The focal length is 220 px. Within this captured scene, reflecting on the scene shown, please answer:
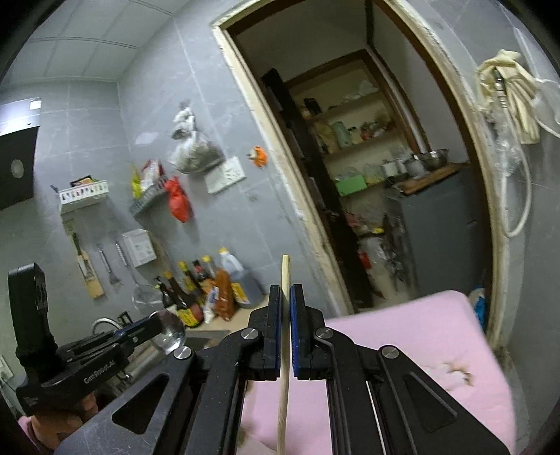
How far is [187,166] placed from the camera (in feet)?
2.353

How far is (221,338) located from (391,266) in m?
1.419

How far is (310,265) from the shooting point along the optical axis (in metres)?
0.778

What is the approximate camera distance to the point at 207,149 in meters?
0.694

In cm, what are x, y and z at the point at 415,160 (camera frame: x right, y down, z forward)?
(81.7, -46.1, 106.2)

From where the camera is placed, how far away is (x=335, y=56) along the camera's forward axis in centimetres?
140.6

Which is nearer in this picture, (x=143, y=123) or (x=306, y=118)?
(x=143, y=123)

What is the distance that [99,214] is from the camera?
2.404ft

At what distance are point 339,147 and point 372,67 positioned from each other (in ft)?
2.835

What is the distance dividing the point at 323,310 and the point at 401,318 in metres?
0.447

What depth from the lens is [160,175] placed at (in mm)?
853

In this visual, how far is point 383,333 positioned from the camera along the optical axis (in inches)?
15.46

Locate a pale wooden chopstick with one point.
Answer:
[284, 350]

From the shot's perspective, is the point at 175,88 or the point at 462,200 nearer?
the point at 175,88

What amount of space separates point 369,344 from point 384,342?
0.107 ft

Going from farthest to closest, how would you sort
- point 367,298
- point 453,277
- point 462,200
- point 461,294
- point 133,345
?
point 367,298 → point 453,277 → point 462,200 → point 461,294 → point 133,345

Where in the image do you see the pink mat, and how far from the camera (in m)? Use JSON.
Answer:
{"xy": [423, 337], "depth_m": 0.323}

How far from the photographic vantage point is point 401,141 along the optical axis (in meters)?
1.614

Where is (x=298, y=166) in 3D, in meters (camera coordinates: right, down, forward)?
(0.061, -0.253, 0.748)

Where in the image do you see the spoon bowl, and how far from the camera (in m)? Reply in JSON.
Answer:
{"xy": [172, 331], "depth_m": 0.176}
